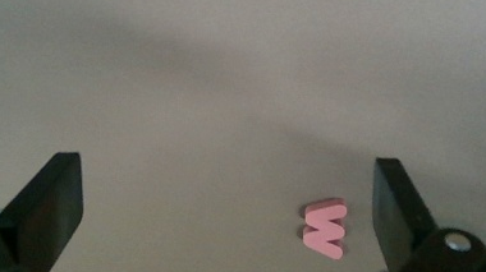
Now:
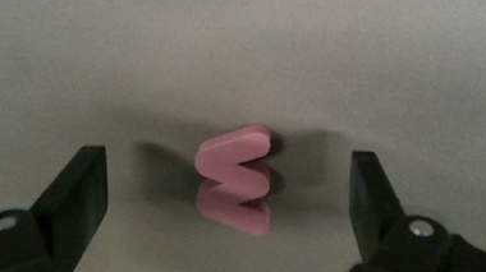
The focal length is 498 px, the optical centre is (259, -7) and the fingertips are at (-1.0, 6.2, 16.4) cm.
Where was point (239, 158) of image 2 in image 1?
[329, 217]
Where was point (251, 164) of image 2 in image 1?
[336, 221]
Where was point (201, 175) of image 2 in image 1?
[304, 223]
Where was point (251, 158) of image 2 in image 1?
[336, 218]
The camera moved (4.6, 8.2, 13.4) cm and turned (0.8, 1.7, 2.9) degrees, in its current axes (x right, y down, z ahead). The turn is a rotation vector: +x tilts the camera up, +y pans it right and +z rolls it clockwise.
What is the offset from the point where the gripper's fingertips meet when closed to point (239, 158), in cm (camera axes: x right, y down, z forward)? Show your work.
Match in image 1: (329, 217)
Lens distortion: small
Corrected for the turn = (329, 217) rotated by (-0.8, -1.7, -2.9) degrees = (326, 221)
Disparity in x = 326 - 239 = 87 px
Pixels from centre = 326 - 259 = 67 px
Depth = (focal length * move right - pixels from centre * move ahead) / disparity = (498 * 4.6 - 67 * 13.4) / 87 = (2290.8 - 897.8) / 87 = 1393 / 87 = 16.0 cm
Right of the camera = (x - centre x) * depth / focal length = (239 - 259) * 16.0 / 498 = -0.6 cm
Down from the camera = (y - centre y) * depth / focal length = (158 - (-7)) * 16.0 / 498 = 5.3 cm
Offset = (right, down, depth) - fingertips = (-0.6, 5.3, 16.0) - (-1.0, 6.2, 16.4) = (0.4, -0.9, -0.4) cm
Between the fingers? yes
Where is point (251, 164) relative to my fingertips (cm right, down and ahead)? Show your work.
Match in image 1: (336, 221)
Lens distortion: small
Corrected for the turn = (336, 221) rotated by (-0.8, -1.7, -2.9) degrees = (333, 225)
Disparity in x = 333 - 251 = 82 px
Pixels from centre = 333 - 259 = 74 px
Depth = (focal length * move right - pixels from centre * move ahead) / disparity = (498 * 4.6 - 74 * 13.4) / 82 = (2290.8 - 991.6) / 82 = 1299.2 / 82 = 15.8 cm
Right of the camera = (x - centre x) * depth / focal length = (251 - 259) * 15.8 / 498 = -0.3 cm
Down from the camera = (y - centre y) * depth / focal length = (164 - (-7)) * 15.8 / 498 = 5.4 cm
Offset = (right, down, depth) - fingertips = (-0.3, 5.4, 15.8) - (-1.0, 6.2, 16.4) = (0.7, -0.8, -0.6) cm
Between the fingers? yes
